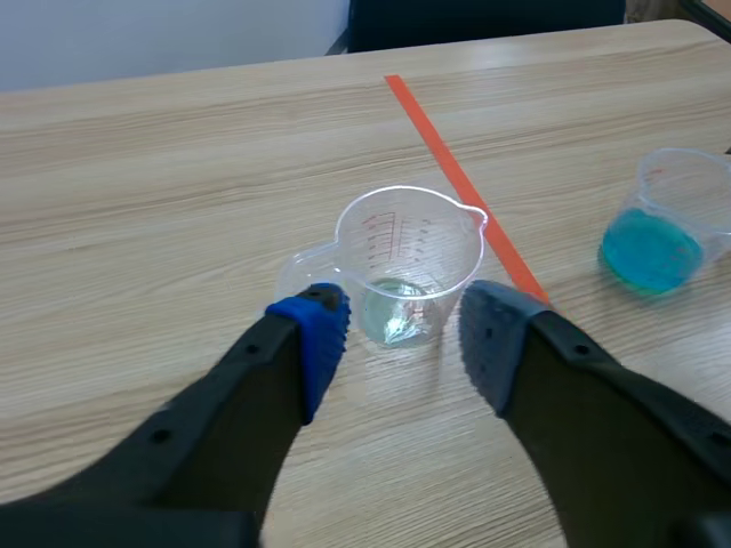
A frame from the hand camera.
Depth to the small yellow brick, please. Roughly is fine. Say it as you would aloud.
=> Not in the image.
Do you have the blue cup in sight? Answer yes or no.
=> Yes.
What's the depth to pixel (174, 417)? Roughly is fine. Say it as you would aloud.
=> Eight centimetres.
How far back from the lens is pixel (268, 449)? Roughly is fine. Say it as you would aloud.
=> Ten centimetres.
